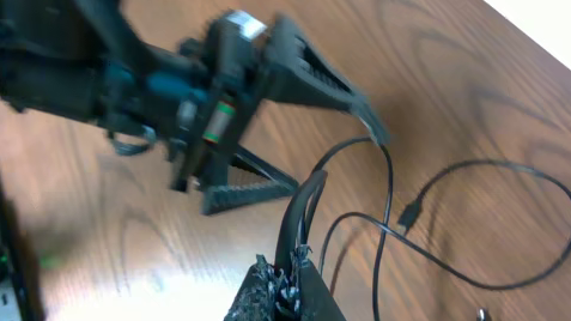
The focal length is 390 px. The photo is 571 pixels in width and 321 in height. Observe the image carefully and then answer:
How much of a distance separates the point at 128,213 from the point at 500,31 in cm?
55.3

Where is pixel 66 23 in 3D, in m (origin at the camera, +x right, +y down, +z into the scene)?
(-0.092, -0.058, 0.158)

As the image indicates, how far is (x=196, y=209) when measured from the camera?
508 mm

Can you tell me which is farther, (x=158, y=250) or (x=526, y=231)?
(x=158, y=250)

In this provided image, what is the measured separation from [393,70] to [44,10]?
44.5 cm

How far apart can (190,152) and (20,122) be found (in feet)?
1.806

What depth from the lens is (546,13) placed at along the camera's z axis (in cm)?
46.1

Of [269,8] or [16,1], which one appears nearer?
[16,1]

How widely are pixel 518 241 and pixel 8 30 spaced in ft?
1.559

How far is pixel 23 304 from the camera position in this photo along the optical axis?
49.3 centimetres

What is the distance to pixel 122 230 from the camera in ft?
1.705

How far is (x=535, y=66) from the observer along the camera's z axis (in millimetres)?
487

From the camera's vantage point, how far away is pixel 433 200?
45.4 centimetres

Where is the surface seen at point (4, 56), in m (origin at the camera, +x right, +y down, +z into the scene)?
(-0.135, -0.050, 0.179)

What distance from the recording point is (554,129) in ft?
1.496

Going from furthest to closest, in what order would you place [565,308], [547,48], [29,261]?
[29,261], [547,48], [565,308]

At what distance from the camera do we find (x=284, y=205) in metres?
0.487

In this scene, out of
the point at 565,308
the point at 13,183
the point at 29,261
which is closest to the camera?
the point at 565,308

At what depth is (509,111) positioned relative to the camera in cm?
47.3

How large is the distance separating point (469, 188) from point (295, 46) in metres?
0.325

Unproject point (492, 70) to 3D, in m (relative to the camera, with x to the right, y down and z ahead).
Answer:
(0.261, -0.114, 0.496)

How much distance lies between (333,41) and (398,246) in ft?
0.969
